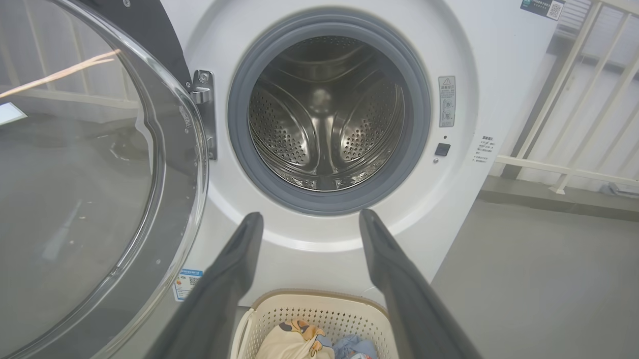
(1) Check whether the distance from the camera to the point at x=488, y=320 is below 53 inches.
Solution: yes
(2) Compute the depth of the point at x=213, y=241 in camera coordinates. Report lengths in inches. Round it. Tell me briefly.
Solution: Looking through the camera, the point at x=213, y=241 is about 19 inches away.
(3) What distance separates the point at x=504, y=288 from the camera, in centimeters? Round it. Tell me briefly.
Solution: The depth of the point at x=504, y=288 is 80 centimeters.
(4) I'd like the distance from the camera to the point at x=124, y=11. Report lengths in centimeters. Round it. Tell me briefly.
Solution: In camera coordinates, the point at x=124, y=11 has a depth of 22 centimeters.
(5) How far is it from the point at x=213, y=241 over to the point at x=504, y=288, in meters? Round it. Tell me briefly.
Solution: As the crow flies, the point at x=213, y=241 to the point at x=504, y=288 is 0.90 meters.
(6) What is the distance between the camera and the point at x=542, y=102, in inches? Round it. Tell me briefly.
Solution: Relative to the camera, the point at x=542, y=102 sits at a depth of 51 inches.
